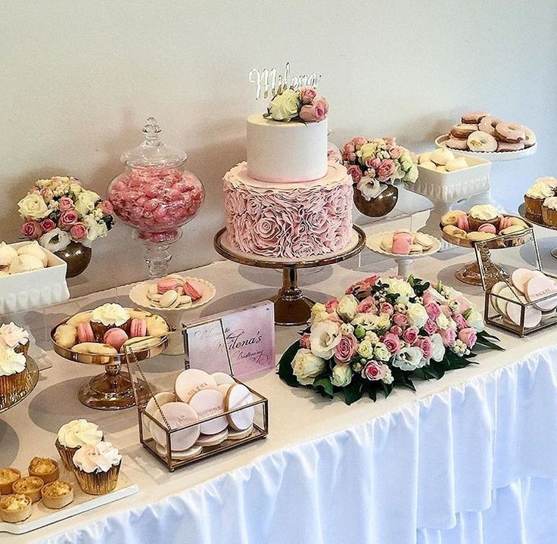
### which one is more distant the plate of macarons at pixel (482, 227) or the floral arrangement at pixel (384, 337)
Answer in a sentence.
The plate of macarons lies farther out.

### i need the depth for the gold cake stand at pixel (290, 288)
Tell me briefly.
Roughly 9.0 feet.

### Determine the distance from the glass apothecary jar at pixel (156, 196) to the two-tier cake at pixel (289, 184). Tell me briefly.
Best guess: 0.9 feet.

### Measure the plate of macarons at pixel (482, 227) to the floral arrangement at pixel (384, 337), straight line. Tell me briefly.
approx 2.0 feet

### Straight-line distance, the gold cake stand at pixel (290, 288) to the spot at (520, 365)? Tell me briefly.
Estimated: 1.7 feet.

